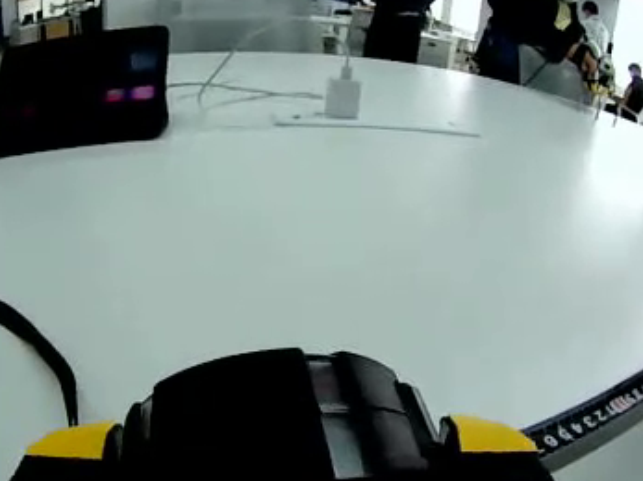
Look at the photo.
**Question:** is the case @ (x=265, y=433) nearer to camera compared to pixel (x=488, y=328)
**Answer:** Yes.

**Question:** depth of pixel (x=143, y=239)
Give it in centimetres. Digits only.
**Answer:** 25.2

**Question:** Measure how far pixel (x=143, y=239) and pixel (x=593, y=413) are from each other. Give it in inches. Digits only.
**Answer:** 11.6

